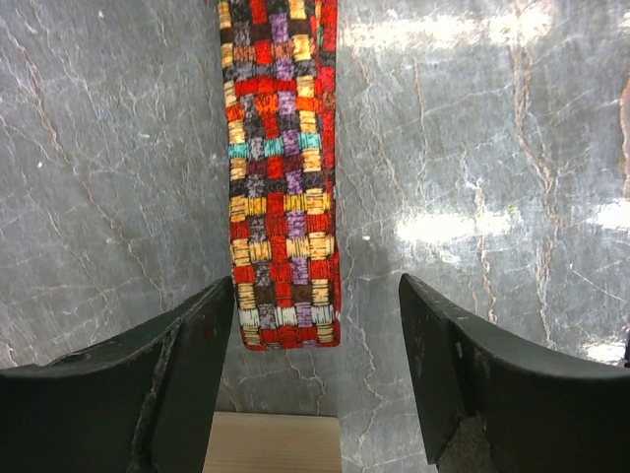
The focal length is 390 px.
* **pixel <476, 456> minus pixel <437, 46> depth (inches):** -3
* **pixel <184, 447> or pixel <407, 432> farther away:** pixel <407, 432>
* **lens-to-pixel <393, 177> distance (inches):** 6
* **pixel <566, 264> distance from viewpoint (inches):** 7
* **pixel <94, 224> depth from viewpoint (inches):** 6
